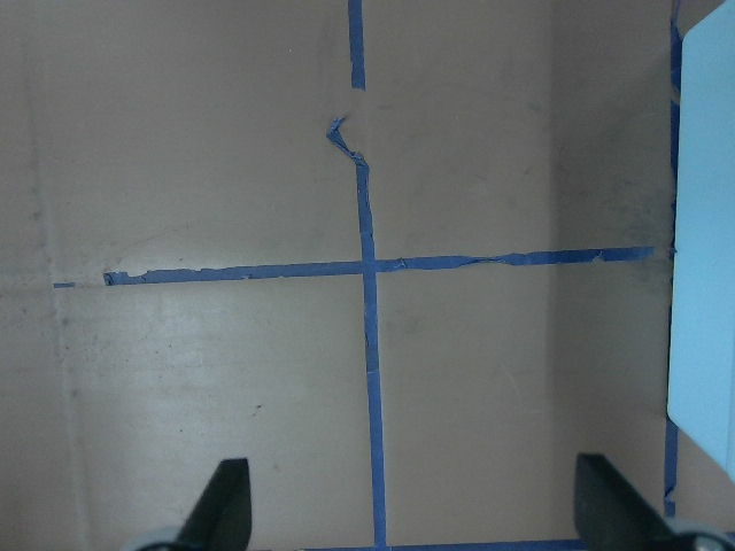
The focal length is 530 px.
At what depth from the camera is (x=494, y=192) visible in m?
0.406

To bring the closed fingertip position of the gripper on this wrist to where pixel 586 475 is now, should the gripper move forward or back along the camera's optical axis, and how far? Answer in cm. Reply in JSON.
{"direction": "back", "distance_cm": 2.2}

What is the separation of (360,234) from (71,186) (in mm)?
227

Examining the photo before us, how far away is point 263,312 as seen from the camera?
42.2 cm

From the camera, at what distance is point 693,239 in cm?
38.5

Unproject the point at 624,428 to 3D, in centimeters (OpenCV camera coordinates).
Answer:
(20.2, 12.7, 42.9)

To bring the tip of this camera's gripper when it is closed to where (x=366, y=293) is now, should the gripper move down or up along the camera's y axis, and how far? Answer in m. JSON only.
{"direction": "up", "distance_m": 0.043}

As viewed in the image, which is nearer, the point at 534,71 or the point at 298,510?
the point at 534,71

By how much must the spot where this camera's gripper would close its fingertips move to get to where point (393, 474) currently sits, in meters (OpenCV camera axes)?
(0.005, 0.107, 0.278)

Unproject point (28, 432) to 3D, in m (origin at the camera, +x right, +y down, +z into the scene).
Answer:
(-0.288, 0.134, 0.440)

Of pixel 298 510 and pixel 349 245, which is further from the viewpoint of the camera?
pixel 298 510

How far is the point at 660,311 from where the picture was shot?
0.416m

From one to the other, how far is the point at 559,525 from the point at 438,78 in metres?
0.374

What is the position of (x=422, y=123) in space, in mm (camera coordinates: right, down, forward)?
(36, -112, 401)

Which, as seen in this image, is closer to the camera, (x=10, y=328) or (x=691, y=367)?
(x=691, y=367)

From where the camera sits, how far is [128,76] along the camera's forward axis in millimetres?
400

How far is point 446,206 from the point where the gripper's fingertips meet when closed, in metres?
0.276

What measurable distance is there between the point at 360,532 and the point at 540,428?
6.83 inches

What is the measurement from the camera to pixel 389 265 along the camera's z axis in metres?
0.415

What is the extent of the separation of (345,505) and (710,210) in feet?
1.172

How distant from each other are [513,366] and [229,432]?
0.780ft

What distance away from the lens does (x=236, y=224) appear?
0.413m

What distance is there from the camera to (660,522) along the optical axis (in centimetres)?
11.2

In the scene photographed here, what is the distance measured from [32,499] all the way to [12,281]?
0.616 ft

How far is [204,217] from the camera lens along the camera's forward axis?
413 mm
